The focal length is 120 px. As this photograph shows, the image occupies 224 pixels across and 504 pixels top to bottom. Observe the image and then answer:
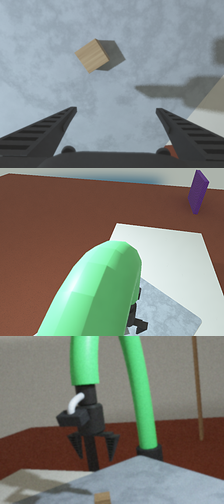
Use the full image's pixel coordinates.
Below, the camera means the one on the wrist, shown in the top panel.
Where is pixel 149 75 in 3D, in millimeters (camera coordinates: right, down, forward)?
(64, -14, 197)

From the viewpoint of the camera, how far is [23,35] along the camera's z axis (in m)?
0.182

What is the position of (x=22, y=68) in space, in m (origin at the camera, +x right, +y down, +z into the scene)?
(-0.148, -0.026, 0.197)

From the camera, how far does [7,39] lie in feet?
0.603

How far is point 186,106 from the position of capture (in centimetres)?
21.3

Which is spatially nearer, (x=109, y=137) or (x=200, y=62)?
(x=200, y=62)

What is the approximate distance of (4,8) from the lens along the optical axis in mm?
171

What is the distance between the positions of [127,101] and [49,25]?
0.571ft

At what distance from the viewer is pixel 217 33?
0.176 m

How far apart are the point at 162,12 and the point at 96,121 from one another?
213 mm

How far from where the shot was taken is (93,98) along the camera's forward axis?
0.691 ft

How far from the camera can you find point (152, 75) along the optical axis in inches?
7.75

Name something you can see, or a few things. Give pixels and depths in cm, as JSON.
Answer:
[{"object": "block", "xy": [92, 55], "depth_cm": 15.6}]

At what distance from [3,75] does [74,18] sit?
0.152 m

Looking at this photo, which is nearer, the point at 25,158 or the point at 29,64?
the point at 25,158

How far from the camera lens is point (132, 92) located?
0.206 metres

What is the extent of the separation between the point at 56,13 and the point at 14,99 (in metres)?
0.166
